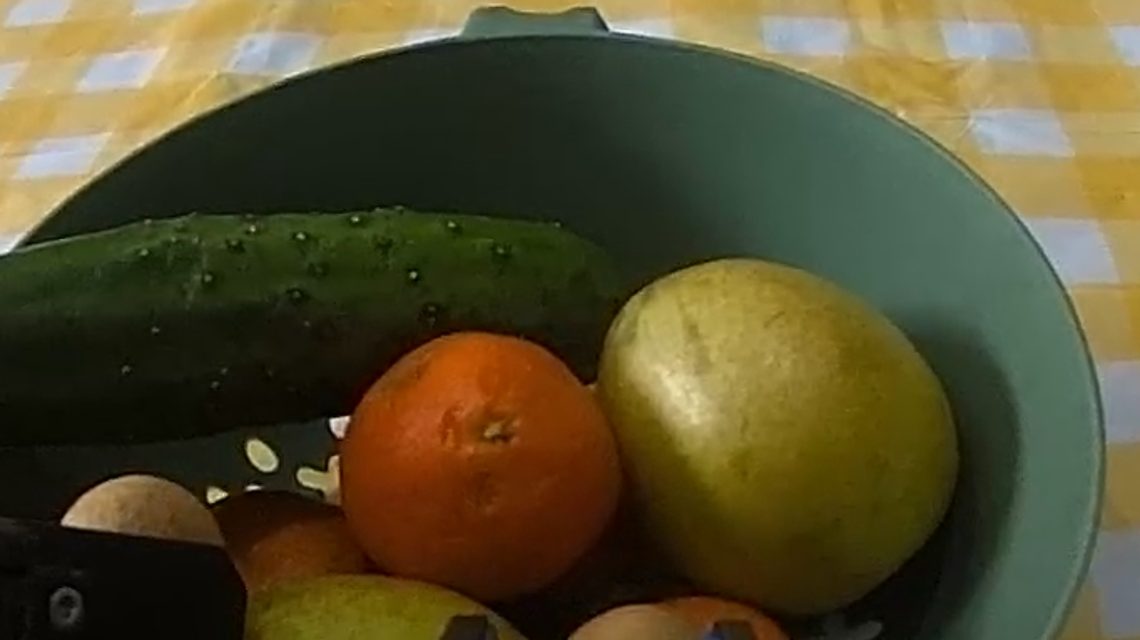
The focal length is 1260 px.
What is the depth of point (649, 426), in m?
0.206
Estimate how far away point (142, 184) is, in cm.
24.3
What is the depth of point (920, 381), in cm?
20.7
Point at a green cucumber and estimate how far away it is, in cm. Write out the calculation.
Pixel: (206, 323)
Opposite edges: (232, 215), (259, 424)
Apparent span = sqrt((259 - 232)^2 + (424 - 215)^2) = 211 px
True span: about 3.6 cm
Depth = focal length * true span / apparent span = 1260 * 3.6 / 211 = 21.5 cm
